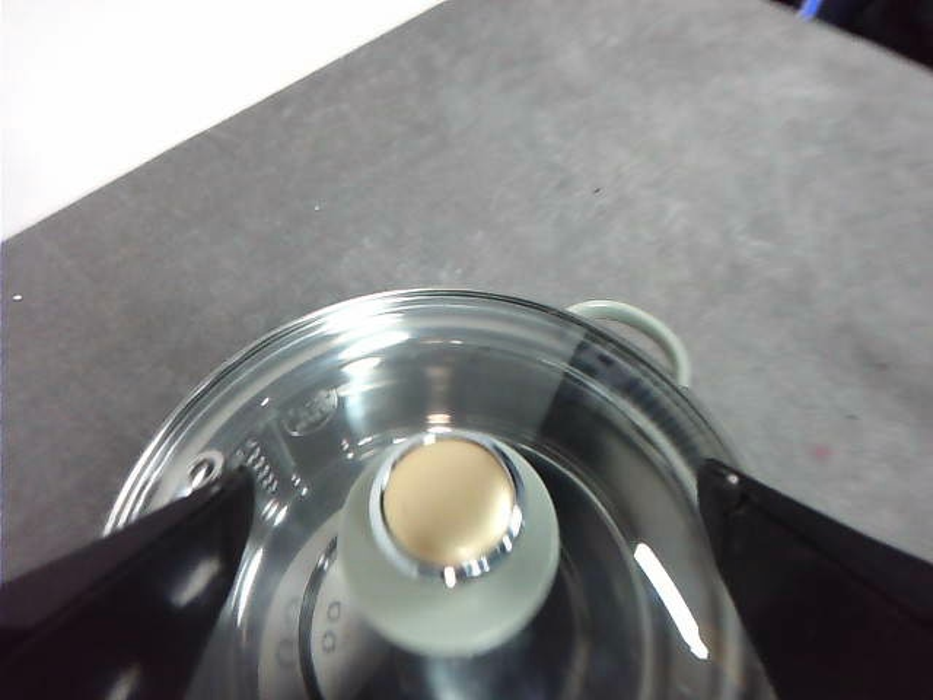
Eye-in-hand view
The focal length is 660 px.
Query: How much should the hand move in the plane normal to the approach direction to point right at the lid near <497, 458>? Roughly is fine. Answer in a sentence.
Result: The alignment correction needed for the lid near <497, 458> in the gripper's frame is 1 centimeter right and 3 centimeters down.
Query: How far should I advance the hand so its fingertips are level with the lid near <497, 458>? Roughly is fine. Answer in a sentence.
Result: Depth-wise, along the approach, the lid near <497, 458> lies in front of the fingers by 7 centimeters.
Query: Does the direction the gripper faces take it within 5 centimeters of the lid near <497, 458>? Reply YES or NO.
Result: YES.
